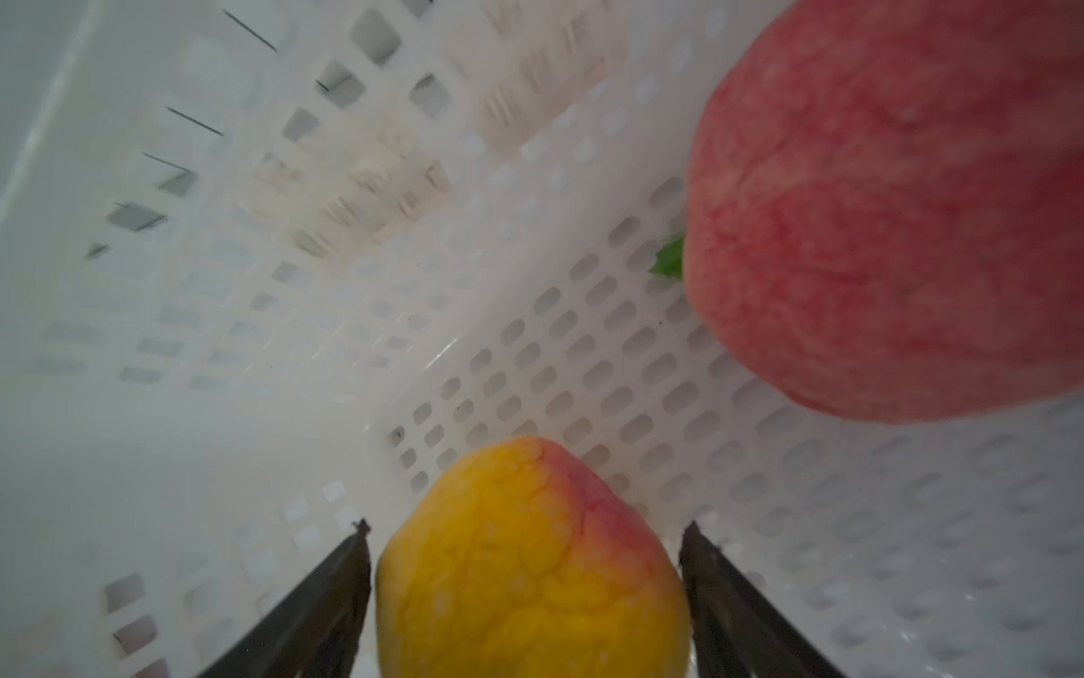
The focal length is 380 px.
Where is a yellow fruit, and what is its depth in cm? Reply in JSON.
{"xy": [528, 582], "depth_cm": 6.7}
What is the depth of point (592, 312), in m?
0.121
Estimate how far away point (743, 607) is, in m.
0.068
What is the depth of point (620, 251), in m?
0.117
